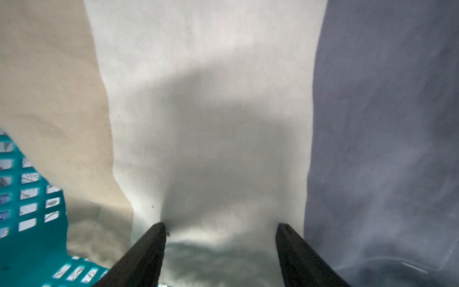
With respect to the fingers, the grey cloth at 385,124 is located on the right.
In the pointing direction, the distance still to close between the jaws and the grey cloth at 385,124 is 1.7 centimetres.
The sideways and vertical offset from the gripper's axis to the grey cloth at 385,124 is 8.3 centimetres right and 5.8 centimetres up.
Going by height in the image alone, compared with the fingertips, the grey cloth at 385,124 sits higher.
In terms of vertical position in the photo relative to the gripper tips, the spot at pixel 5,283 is further down.
